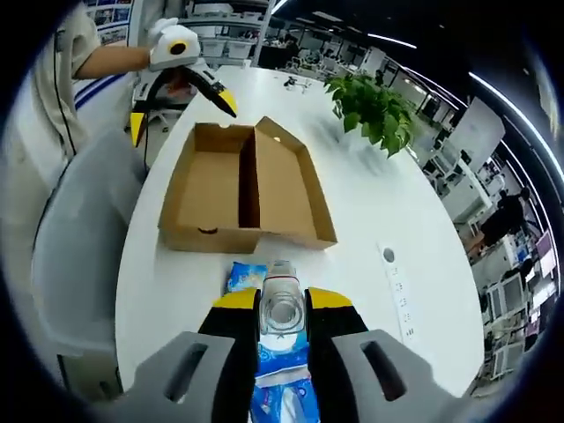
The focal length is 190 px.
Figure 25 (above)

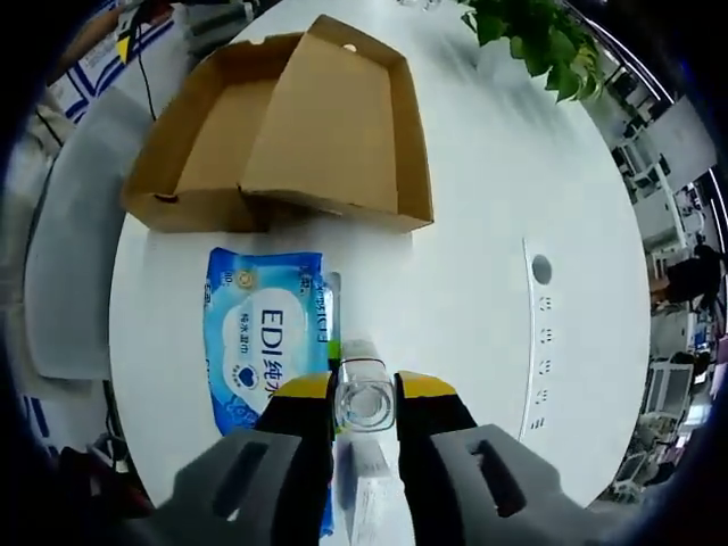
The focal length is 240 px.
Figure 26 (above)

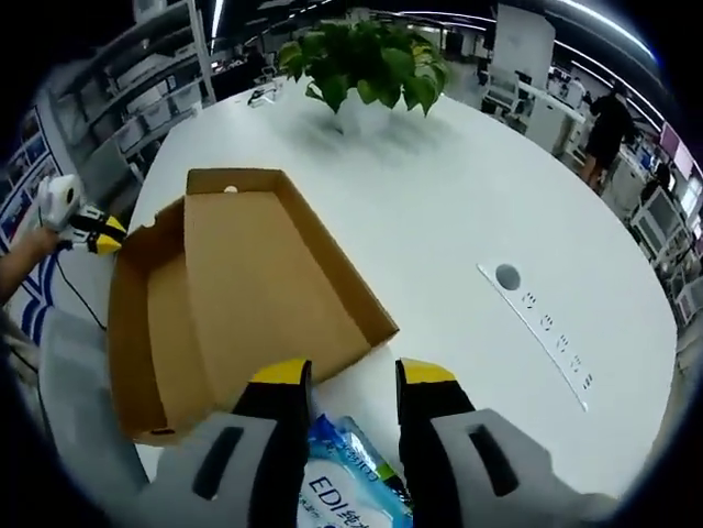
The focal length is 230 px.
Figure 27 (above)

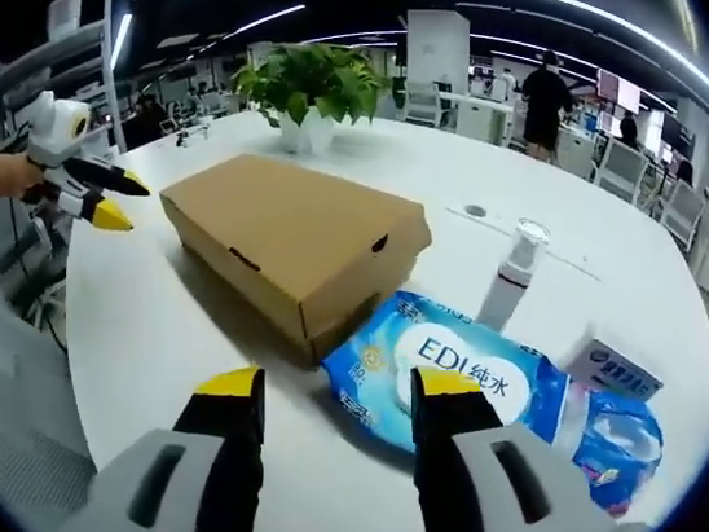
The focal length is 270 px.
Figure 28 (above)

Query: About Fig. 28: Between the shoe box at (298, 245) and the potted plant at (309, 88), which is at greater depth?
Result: The potted plant
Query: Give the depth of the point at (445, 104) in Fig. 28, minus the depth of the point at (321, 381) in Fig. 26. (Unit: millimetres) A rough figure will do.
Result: 2677 millimetres
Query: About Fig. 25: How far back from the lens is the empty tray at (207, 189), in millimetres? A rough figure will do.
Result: 385 millimetres
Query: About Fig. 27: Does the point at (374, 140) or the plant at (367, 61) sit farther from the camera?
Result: The point at (374, 140)
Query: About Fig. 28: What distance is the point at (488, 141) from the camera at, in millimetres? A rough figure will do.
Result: 2491 millimetres
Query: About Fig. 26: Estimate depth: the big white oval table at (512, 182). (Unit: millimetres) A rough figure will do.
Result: 280 millimetres
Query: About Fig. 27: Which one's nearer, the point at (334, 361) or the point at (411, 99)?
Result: The point at (334, 361)
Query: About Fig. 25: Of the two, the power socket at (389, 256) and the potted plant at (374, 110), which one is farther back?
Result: The potted plant
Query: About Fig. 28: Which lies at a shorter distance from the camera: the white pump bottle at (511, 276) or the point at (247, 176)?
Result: The white pump bottle at (511, 276)
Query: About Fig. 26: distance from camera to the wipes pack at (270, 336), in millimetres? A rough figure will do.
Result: 173 millimetres
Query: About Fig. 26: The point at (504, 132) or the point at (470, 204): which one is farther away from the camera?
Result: The point at (504, 132)
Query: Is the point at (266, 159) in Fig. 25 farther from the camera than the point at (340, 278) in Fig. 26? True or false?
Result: True
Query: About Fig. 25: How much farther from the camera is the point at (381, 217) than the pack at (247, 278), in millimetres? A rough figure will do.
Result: 215 millimetres
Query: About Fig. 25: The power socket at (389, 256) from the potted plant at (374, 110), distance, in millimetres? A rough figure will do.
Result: 444 millimetres
